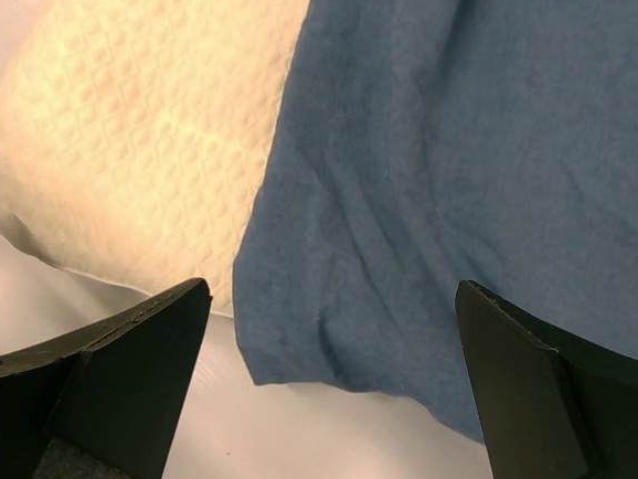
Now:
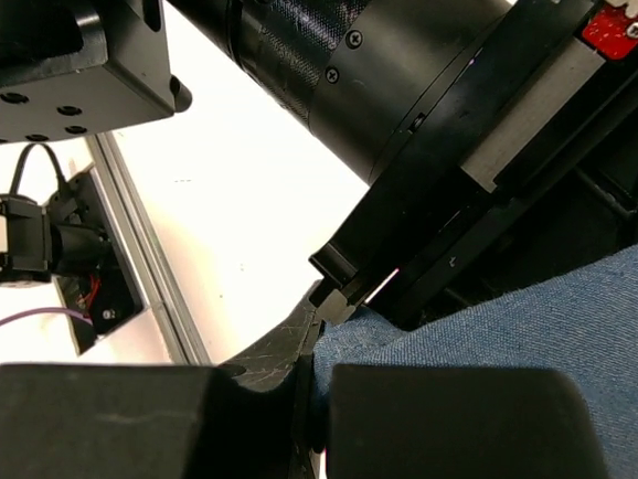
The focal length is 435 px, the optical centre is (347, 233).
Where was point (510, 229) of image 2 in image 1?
moved
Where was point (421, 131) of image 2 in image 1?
moved
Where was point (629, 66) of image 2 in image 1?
moved
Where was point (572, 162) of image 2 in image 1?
moved
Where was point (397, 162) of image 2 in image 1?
moved
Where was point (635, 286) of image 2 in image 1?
out of view
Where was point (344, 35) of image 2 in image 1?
out of view
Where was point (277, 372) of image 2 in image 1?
on the gripper
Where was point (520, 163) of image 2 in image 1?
moved
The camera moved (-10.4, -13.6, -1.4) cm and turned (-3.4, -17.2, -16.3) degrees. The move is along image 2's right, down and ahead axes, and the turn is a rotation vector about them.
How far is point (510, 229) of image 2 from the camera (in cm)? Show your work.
Same point in image 1: it moved, so can't triangulate
Depth: about 10.8 cm
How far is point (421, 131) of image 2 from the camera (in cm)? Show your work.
Same point in image 1: it moved, so can't triangulate
Depth: about 9.4 cm
